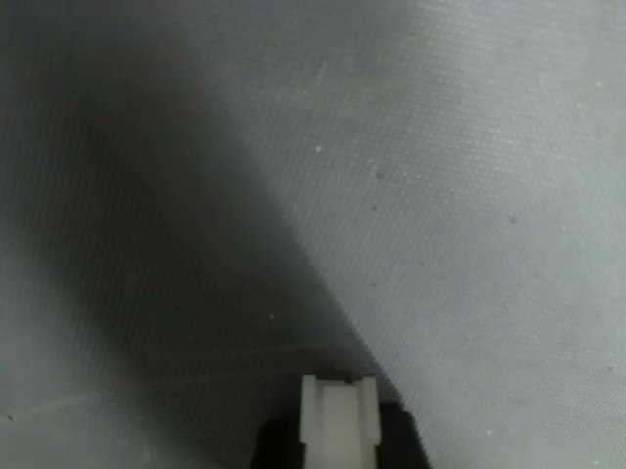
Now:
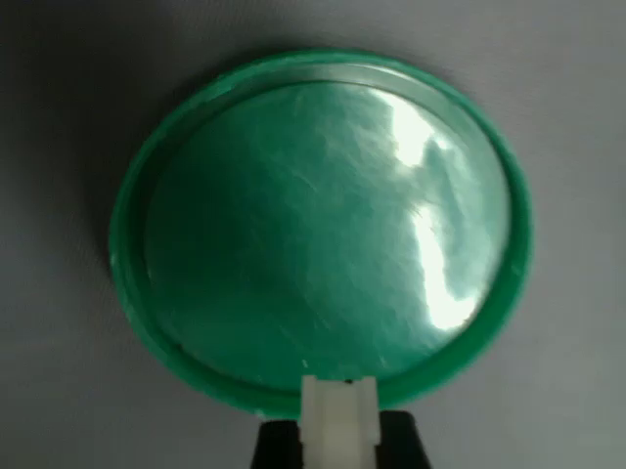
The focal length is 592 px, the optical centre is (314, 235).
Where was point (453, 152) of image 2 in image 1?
out of view
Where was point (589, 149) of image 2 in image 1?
out of view
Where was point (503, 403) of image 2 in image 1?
out of view
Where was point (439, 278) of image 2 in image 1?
out of view
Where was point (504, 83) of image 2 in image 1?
out of view
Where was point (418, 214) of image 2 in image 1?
out of view
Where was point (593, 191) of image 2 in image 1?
out of view
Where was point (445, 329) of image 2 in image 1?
out of view
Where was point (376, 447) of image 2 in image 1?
on the gripper
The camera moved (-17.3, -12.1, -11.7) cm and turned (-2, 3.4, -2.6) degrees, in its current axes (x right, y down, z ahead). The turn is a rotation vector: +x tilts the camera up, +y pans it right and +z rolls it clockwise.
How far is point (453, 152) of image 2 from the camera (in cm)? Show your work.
In image 1: out of view, so can't triangulate
Depth ≈ 12.3 cm
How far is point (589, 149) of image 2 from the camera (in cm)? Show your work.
In image 1: out of view, so can't triangulate
Depth ≈ 12.7 cm
